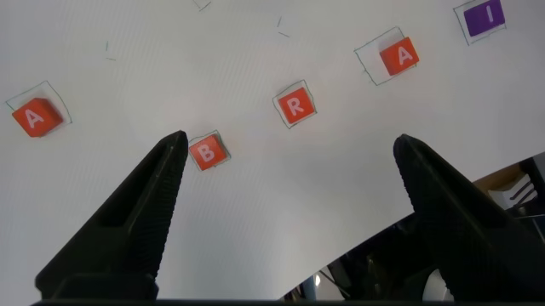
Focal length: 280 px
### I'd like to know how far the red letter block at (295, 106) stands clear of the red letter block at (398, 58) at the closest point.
9.3 cm

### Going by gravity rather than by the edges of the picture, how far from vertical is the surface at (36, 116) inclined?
88 degrees

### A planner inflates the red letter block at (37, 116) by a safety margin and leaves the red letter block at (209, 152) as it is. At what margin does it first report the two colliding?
13.7 cm

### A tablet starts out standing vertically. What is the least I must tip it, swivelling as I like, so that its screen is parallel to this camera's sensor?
81 degrees

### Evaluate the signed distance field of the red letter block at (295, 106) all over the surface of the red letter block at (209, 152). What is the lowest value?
7.4 cm

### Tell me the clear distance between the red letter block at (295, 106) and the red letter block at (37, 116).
22.8 cm

